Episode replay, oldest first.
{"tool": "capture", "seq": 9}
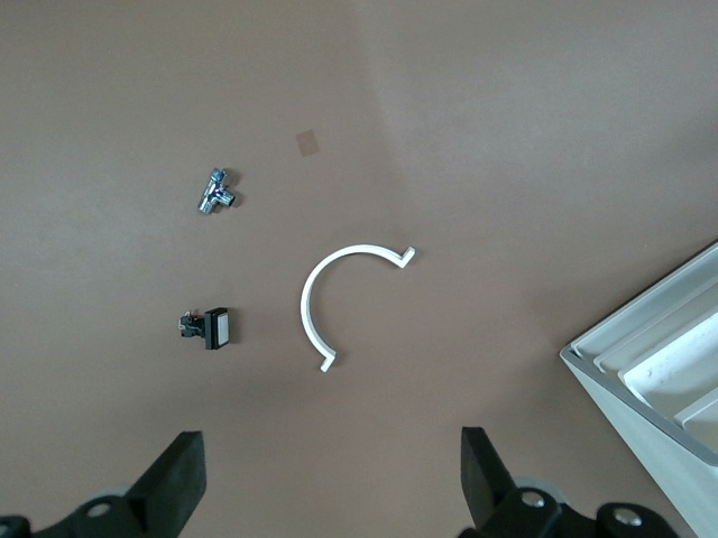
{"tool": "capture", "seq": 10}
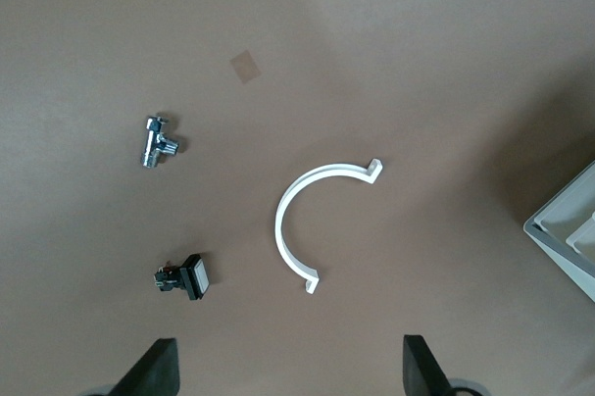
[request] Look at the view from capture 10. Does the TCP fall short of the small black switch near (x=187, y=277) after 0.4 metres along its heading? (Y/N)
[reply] N.
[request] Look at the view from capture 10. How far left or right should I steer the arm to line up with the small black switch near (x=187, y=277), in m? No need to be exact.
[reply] Left by 0.15 metres.
